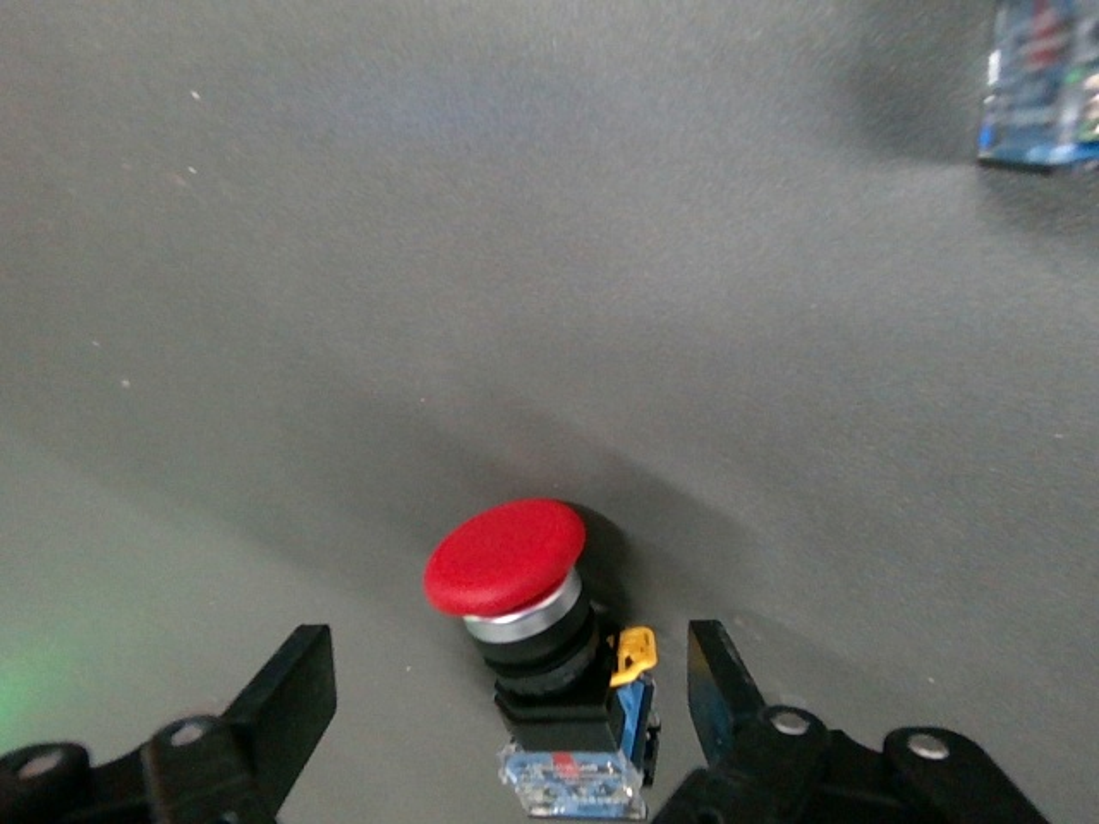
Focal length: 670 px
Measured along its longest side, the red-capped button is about 3.7 cm.
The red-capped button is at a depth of 14.2 cm.
